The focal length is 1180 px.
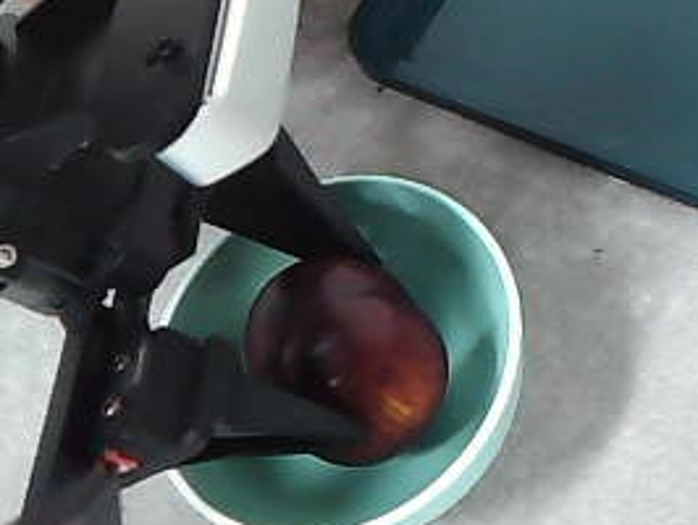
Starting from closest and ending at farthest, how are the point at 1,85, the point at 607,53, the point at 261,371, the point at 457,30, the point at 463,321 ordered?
1. the point at 1,85
2. the point at 261,371
3. the point at 463,321
4. the point at 607,53
5. the point at 457,30

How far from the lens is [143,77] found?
0.795 ft

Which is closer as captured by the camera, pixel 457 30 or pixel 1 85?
pixel 1 85

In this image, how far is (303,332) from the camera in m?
0.337

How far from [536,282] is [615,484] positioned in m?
0.076

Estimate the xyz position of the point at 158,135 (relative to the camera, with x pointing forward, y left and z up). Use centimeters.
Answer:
(23.6, 3.7, 2.5)

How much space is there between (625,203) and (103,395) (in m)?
0.201

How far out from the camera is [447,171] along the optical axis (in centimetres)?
43.9

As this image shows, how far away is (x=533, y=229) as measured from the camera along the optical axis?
415mm

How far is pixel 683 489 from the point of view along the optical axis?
0.356 m

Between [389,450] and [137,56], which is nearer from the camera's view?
[137,56]

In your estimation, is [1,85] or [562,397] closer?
[1,85]

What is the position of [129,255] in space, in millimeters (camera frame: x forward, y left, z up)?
(287, 52, 2)

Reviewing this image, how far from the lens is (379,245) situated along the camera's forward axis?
38.6 centimetres

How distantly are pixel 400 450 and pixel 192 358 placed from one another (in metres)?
0.081

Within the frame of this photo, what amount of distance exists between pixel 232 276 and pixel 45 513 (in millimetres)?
271

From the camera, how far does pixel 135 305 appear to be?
0.298 meters

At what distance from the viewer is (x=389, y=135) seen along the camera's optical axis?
1.497ft

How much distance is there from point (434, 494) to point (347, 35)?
0.739ft

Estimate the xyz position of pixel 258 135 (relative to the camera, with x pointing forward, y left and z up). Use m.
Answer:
(0.245, 0.019, 0.026)

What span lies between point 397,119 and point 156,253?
18.7cm

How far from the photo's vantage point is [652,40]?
0.429 metres

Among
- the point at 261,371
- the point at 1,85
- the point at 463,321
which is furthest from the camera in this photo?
the point at 463,321
